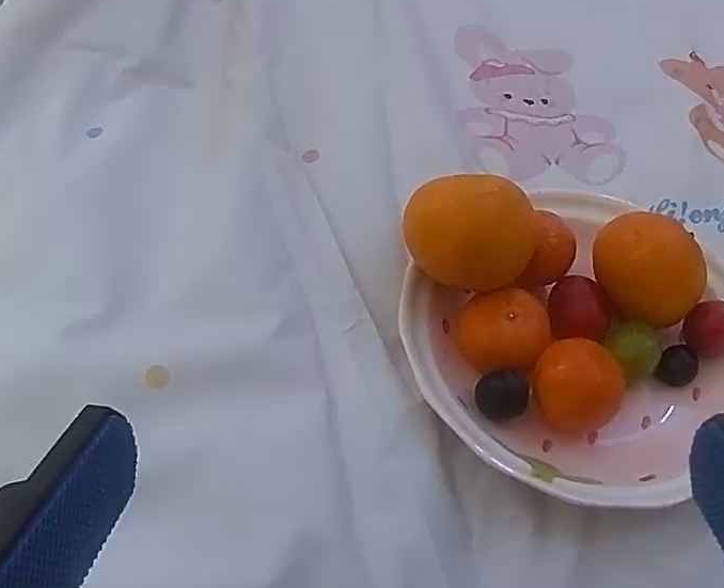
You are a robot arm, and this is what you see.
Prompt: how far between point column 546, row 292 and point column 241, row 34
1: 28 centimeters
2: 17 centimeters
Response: 1

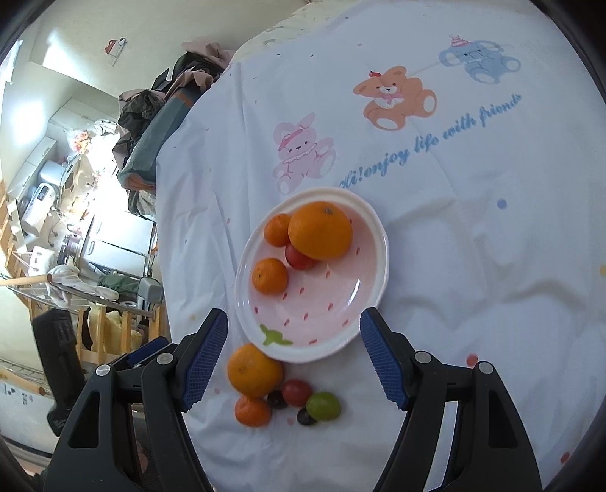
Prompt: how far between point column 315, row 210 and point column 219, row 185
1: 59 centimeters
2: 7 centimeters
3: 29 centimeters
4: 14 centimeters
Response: 3

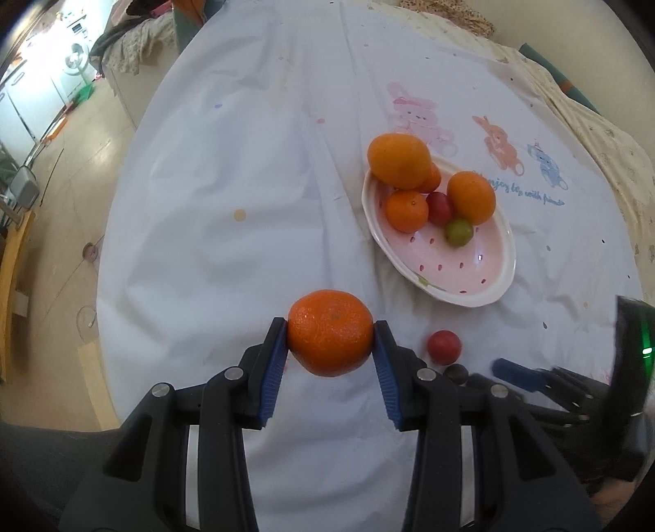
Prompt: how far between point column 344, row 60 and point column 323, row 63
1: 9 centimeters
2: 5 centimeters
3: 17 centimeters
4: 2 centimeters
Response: 2

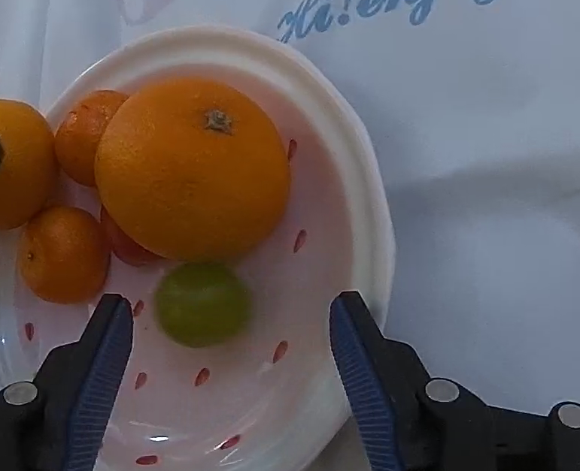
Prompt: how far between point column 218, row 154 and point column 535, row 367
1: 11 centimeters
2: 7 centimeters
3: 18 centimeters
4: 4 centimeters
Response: 1

